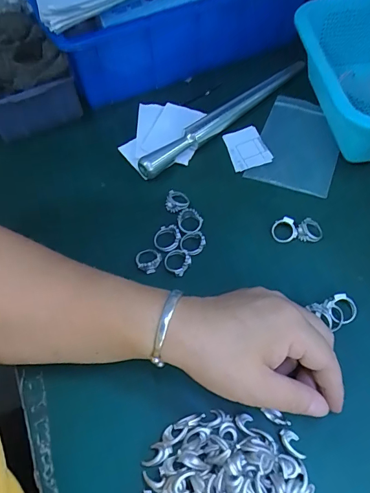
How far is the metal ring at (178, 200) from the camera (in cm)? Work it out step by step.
Opposite edges: (165, 202), (189, 202)
Actual size ≈ 2.3 cm
Size in the image = 189 − 165 = 24 px
Focal length ≈ 380 px
Depth = focal length × actual size / size in the image = 380 × 2.3 / 24 = 36.4 cm
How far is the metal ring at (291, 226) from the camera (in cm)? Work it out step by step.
Opposite edges: (270, 229), (297, 229)
Actual size ≈ 2.3 cm
Size in the image = 297 − 270 = 27 px
Depth = focal length × actual size / size in the image = 380 × 2.3 / 27 = 32.4 cm
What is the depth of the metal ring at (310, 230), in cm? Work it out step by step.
Opposite edges: (297, 230), (321, 230)
Actual size ≈ 2.1 cm
Size in the image = 321 − 297 = 24 px
Depth = focal length × actual size / size in the image = 380 × 2.1 / 24 = 33.2 cm
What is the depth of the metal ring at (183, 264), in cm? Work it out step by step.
Opposite edges: (185, 250), (169, 272)
Actual size ≈ 2.3 cm
Size in the image = √((185 − 169)² + (272 − 250)²) = 27 px
Depth = focal length × actual size / size in the image = 380 × 2.3 / 27 = 32.4 cm
